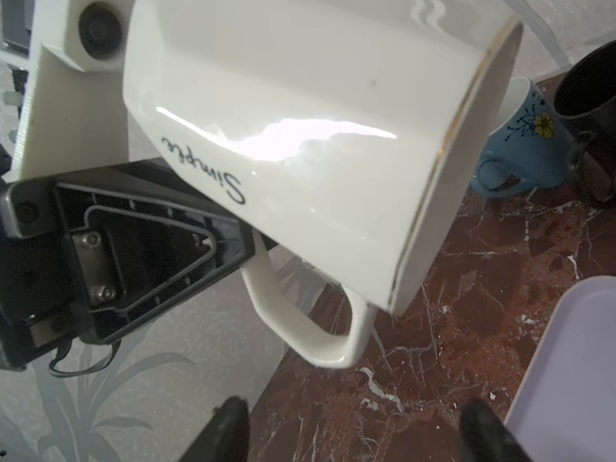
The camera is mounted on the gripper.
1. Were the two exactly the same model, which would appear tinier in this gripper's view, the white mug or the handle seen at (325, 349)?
the handle
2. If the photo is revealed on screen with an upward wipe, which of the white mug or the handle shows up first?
the handle
